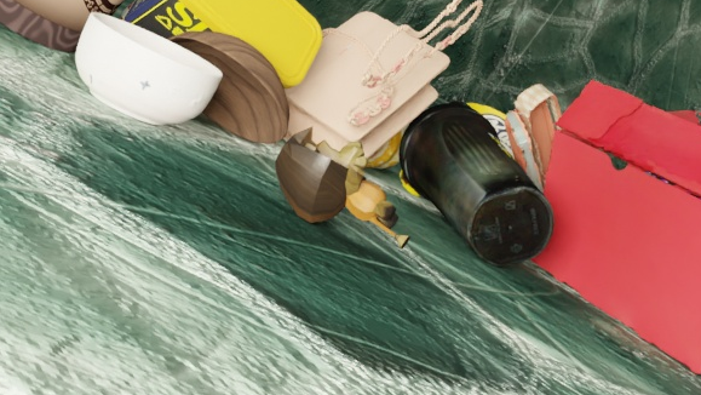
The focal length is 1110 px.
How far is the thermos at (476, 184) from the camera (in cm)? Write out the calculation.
Edges: (415, 118), (543, 250)
Actual size parallel to the image plane: about 16.2 cm
Apparent size = sqrt((543 - 415)^2 + (250 - 118)^2) = 184 px
Depth = focal length * actual size / apparent size = 1110 * 16.2 / 184 = 97.7 cm
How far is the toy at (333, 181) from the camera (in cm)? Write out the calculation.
Edges: (286, 140), (407, 243)
Actual size parallel to the image plane: about 10.2 cm
Apparent size = sqrt((407 - 286)^2 + (243 - 140)^2) = 159 px
Depth = focal length * actual size / apparent size = 1110 * 10.2 / 159 = 71.2 cm
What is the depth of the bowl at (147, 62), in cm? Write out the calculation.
Edges: (76, 45), (207, 104)
Actual size parallel to the image plane: about 10.3 cm
Apparent size = sqrt((207 - 76)^2 + (104 - 45)^2) = 144 px
Depth = focal length * actual size / apparent size = 1110 * 10.3 / 144 = 79.4 cm
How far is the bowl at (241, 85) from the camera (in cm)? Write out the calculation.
Edges: (216, 32), (258, 143)
Actual size parallel to the image plane: about 9.3 cm
Apparent size = sqrt((258 - 216)^2 + (143 - 32)^2) = 119 px
Depth = focal length * actual size / apparent size = 1110 * 9.3 / 119 = 86.7 cm
